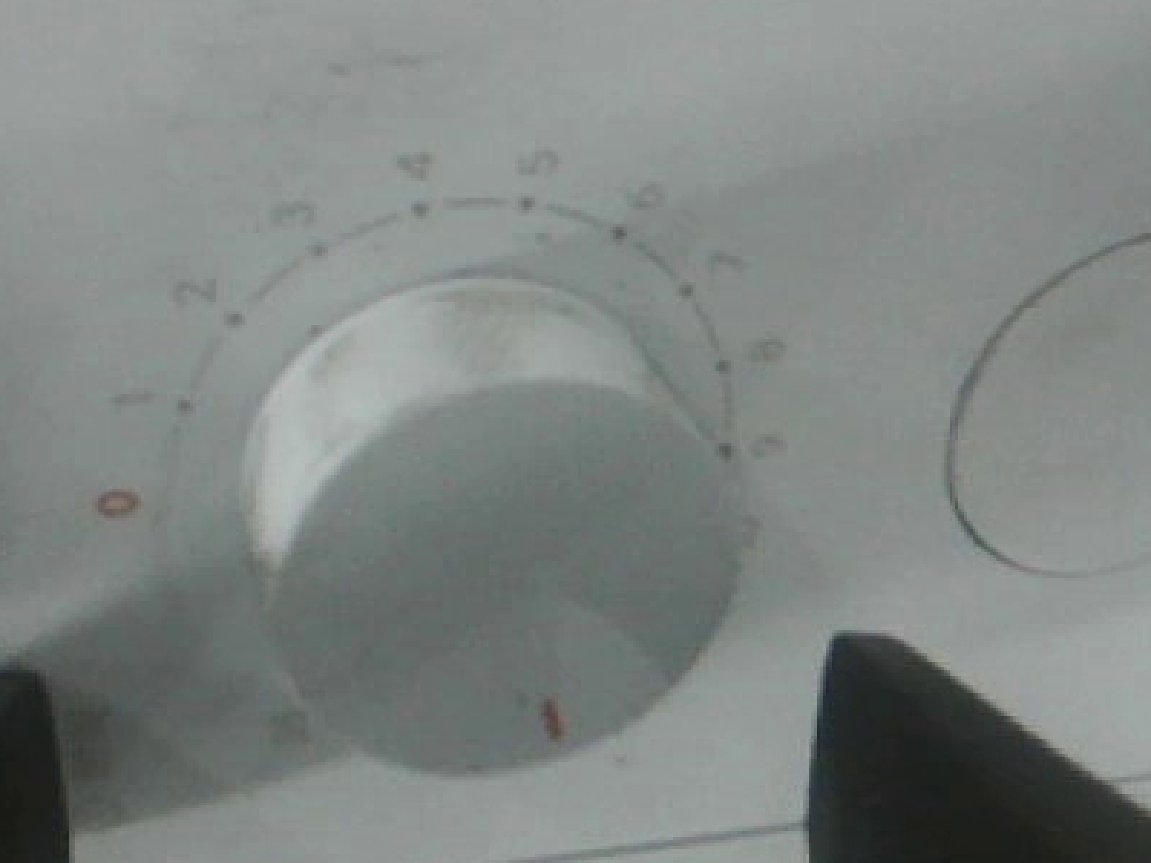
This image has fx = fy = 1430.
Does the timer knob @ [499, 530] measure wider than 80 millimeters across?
No.
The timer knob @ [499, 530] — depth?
Approximately 10.6 centimeters.
